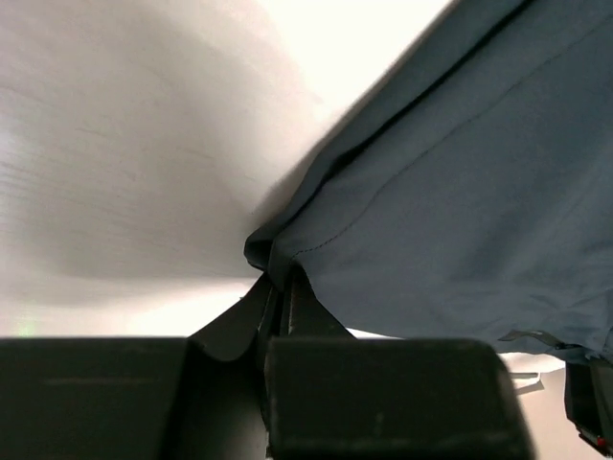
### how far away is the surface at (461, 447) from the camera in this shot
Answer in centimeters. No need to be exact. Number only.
3

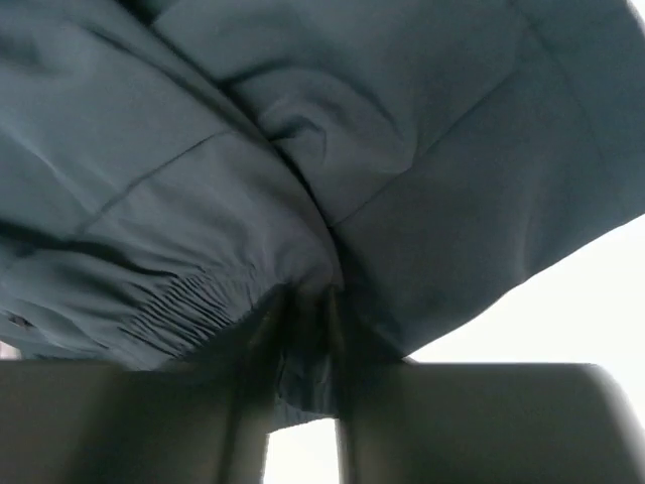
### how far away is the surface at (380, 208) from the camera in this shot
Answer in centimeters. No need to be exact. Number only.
14

